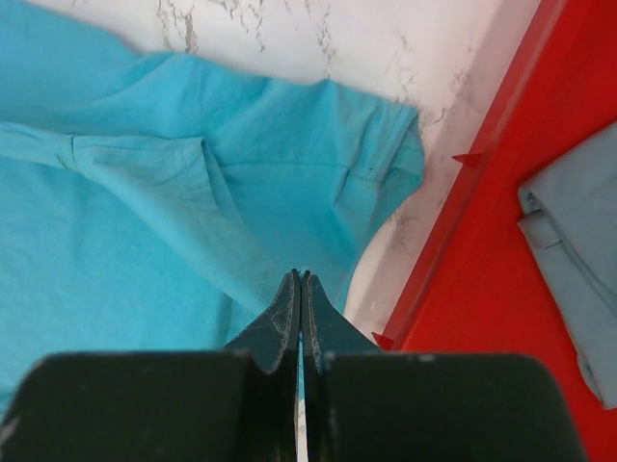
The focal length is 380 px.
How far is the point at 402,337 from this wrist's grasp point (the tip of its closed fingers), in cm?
10.8

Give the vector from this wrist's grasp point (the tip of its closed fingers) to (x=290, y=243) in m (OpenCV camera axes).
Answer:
(-0.010, -0.013, 0.119)

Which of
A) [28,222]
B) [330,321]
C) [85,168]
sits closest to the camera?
[330,321]

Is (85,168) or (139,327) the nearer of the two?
(85,168)

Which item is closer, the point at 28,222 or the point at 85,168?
the point at 85,168

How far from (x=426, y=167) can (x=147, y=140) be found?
0.199 m

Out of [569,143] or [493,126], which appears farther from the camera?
[569,143]

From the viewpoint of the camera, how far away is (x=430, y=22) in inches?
10.67

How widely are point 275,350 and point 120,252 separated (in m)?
0.239

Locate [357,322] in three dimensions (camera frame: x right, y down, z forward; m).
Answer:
(0.040, 0.072, 0.298)

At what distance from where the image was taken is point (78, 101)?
25.6 cm

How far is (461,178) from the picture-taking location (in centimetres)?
27.8

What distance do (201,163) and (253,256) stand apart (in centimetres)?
6.9

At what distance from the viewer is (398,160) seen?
269mm

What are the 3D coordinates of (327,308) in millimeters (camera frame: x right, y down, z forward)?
(6, 21, 105)

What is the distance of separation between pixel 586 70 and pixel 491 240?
0.143m

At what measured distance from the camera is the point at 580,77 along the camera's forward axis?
0.915 ft

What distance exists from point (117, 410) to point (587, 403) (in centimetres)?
40.8

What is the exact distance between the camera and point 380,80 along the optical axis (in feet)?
0.899

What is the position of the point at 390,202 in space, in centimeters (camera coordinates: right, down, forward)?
(6.3, -2.2, 28.3)

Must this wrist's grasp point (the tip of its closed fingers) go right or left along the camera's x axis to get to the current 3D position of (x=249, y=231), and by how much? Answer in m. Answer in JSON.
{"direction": "left", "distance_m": 0.037}

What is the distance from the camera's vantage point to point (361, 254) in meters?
0.284

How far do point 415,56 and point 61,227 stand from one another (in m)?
0.287

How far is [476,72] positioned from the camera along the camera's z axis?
27.8 centimetres

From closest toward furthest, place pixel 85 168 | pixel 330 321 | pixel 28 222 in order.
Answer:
pixel 330 321 < pixel 85 168 < pixel 28 222

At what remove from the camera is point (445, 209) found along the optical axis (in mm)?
281

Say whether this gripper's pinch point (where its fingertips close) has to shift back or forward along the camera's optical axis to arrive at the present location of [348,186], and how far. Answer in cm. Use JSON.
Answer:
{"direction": "forward", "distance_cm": 11.0}
